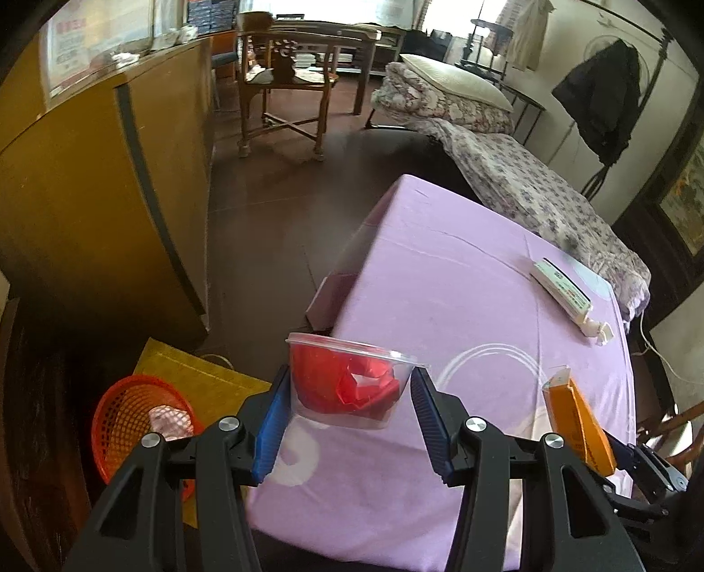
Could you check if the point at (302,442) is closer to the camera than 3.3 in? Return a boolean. False
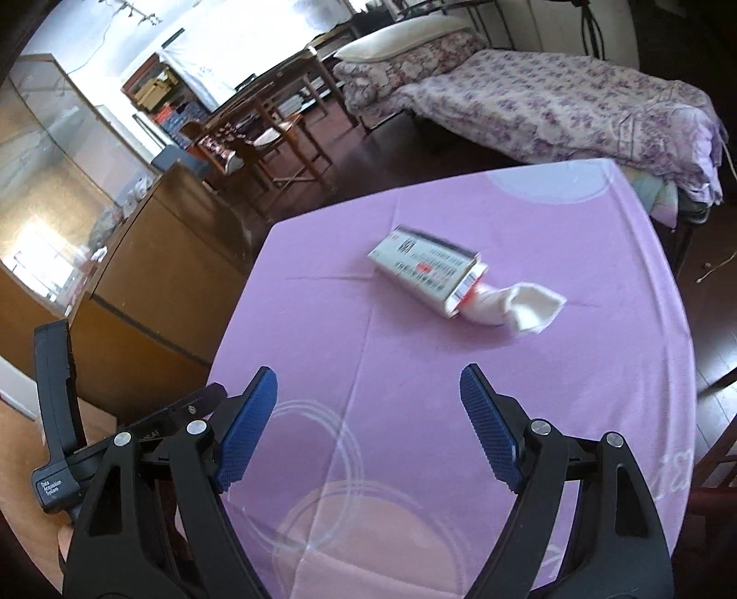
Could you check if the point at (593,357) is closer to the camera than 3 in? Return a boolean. False
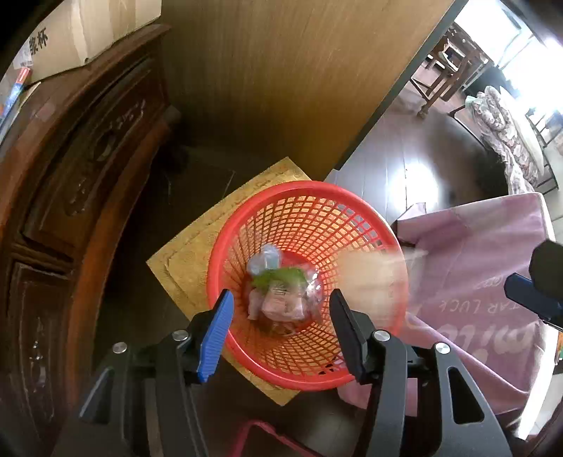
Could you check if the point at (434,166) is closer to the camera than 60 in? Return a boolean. True
